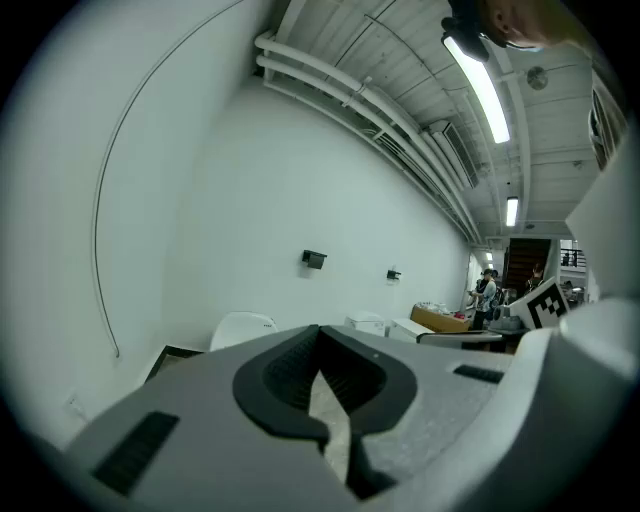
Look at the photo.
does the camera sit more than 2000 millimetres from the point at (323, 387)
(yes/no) no
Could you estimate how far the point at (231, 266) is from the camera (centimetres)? Roughly 101.8 centimetres.
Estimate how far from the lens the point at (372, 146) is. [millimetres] 1592 millimetres.
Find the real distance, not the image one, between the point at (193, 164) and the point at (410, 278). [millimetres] Around 2817 millimetres.
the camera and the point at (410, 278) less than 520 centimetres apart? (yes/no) yes
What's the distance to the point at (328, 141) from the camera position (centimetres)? Looks like 131.4 centimetres.
